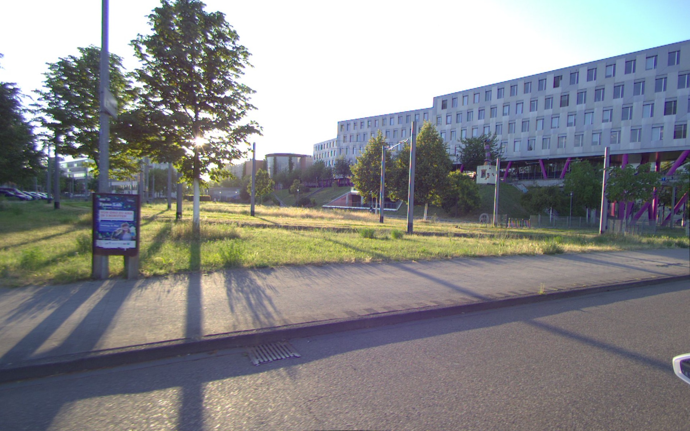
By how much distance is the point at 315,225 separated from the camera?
843 inches

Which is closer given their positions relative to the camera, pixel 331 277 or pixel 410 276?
pixel 331 277

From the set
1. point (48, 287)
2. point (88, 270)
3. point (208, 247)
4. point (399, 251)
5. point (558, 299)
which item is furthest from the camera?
point (399, 251)

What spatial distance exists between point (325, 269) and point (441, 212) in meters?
48.5

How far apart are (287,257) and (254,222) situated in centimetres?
1395

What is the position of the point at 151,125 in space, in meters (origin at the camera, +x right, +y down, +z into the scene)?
(-6.54, -2.96, 11.79)

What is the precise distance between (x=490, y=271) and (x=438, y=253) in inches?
82.1

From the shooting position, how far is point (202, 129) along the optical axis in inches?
457

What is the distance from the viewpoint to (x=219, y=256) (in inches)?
312

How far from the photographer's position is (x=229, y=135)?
1298 cm

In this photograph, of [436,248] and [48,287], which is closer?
[48,287]

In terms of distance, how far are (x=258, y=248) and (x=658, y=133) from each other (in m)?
71.2

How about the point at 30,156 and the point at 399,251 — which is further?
the point at 30,156

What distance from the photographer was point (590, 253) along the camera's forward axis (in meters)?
13.3

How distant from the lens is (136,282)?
5.99m

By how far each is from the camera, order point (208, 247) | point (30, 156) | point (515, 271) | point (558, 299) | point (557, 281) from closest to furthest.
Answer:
point (558, 299), point (557, 281), point (515, 271), point (208, 247), point (30, 156)

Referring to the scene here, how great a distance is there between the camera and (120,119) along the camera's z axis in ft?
34.1

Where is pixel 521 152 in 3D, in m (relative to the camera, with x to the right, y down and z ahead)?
(35.26, -12.87, 71.90)

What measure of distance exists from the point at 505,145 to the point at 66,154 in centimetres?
7478

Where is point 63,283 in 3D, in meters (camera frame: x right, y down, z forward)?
(-4.55, 1.01, 5.67)

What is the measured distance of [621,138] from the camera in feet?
197

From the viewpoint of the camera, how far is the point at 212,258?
8271 millimetres

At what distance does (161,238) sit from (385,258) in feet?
23.8
